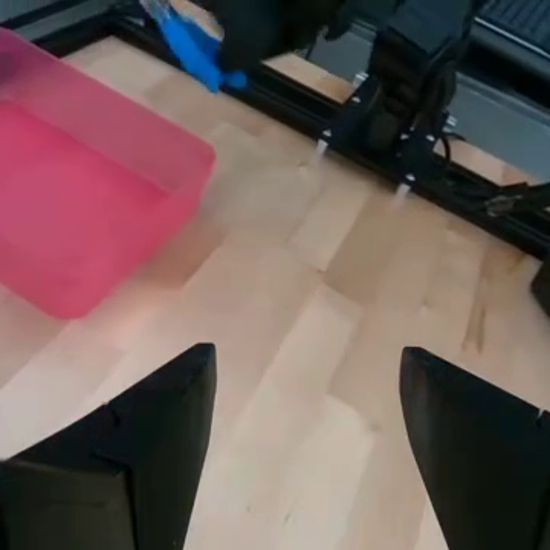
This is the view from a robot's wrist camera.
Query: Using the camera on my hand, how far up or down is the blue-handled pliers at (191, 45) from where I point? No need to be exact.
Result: Up by 94 mm.
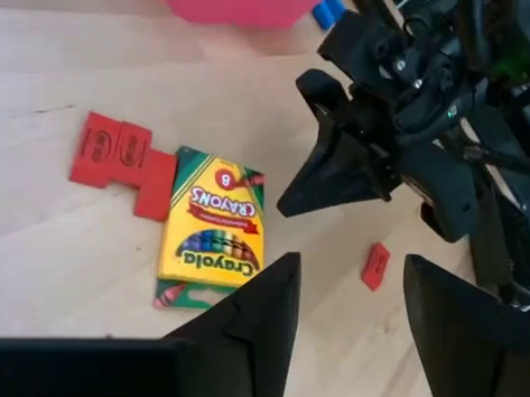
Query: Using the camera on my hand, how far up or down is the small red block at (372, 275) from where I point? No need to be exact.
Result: Down by 129 mm.
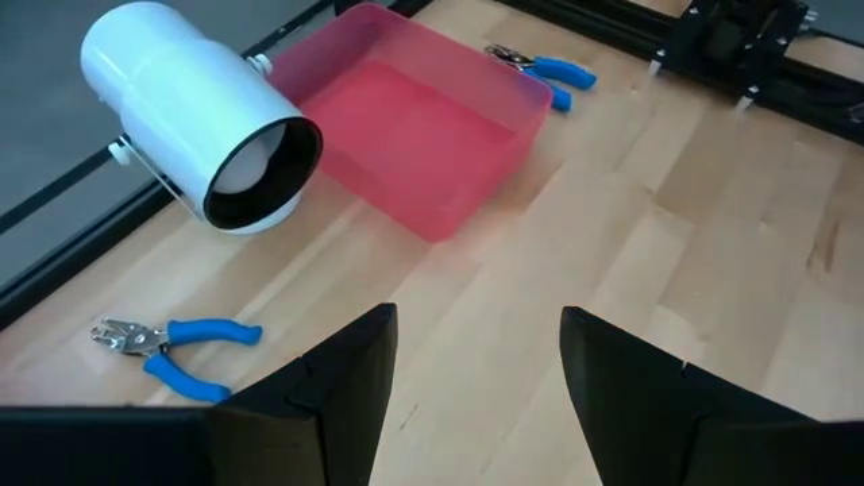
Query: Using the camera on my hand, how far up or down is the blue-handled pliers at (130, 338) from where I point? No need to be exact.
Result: Down by 127 mm.
